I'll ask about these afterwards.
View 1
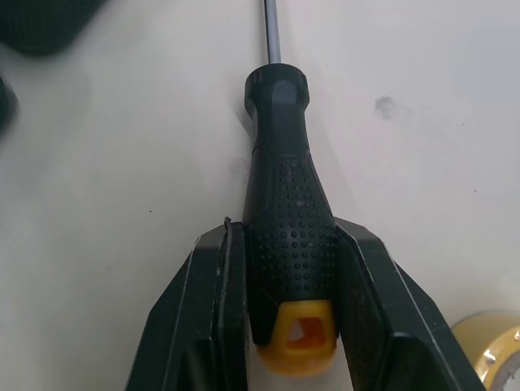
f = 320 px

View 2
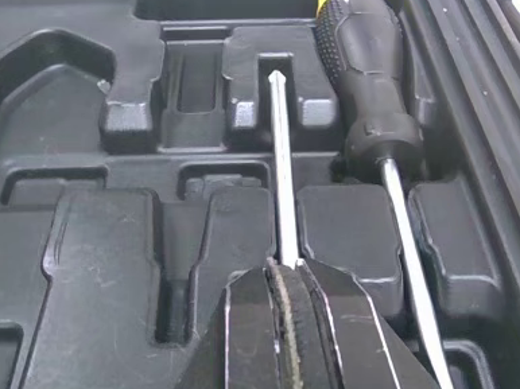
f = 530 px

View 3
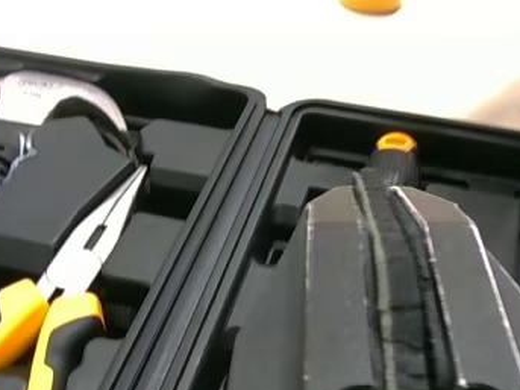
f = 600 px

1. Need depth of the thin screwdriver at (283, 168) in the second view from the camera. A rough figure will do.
~5 inches
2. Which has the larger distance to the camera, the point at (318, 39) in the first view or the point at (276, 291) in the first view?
the point at (318, 39) in the first view
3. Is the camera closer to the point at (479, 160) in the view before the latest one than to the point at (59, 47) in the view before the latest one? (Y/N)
Y
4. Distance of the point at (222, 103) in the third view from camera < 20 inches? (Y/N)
Y
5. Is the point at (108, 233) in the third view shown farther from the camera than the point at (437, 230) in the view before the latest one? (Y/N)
Y
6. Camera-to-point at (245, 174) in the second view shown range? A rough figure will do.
~6 inches
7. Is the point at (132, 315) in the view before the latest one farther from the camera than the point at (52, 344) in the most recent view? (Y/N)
N
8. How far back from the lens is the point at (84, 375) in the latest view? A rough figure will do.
~7 inches
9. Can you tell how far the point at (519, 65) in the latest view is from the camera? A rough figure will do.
~15 inches
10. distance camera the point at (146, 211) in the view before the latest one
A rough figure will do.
~5 inches
